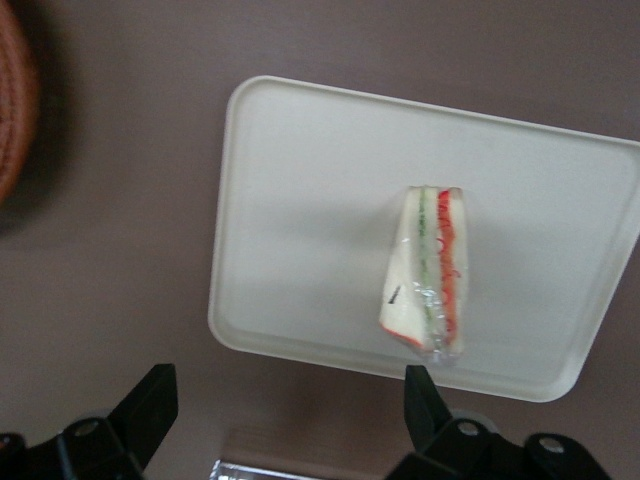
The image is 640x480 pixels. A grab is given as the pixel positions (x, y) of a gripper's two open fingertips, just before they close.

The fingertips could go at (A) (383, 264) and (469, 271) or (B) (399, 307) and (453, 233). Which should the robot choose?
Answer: A

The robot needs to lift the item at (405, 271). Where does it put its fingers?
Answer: [[378, 270], [472, 273]]

